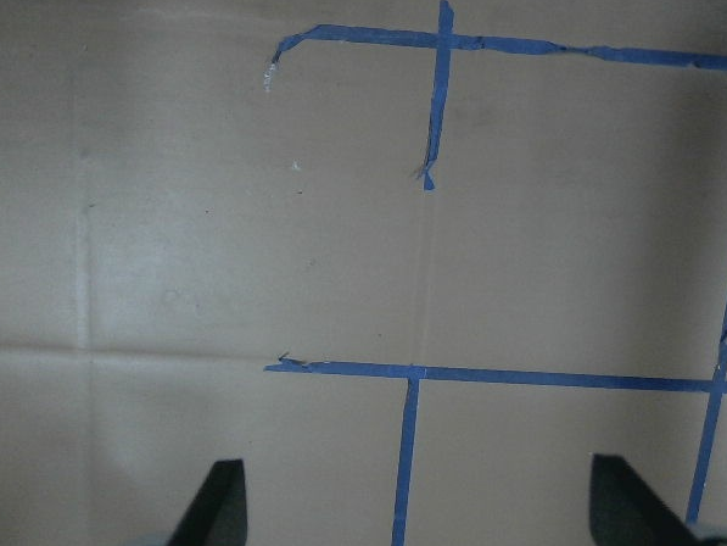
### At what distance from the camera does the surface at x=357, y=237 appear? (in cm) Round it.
Around 41 centimeters

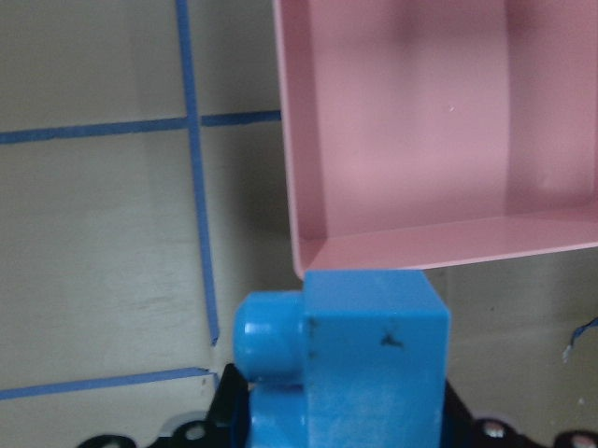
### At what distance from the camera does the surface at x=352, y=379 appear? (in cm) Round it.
Around 11 centimeters

